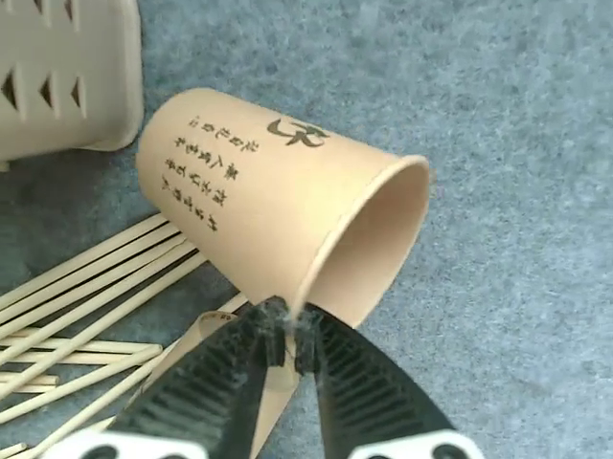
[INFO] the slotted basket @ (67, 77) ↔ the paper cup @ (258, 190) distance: 0.073 m
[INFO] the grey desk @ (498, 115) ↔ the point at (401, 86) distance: 0.043 m
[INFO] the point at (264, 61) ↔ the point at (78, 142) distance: 0.080 m
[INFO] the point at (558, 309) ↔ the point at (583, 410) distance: 0.061 m
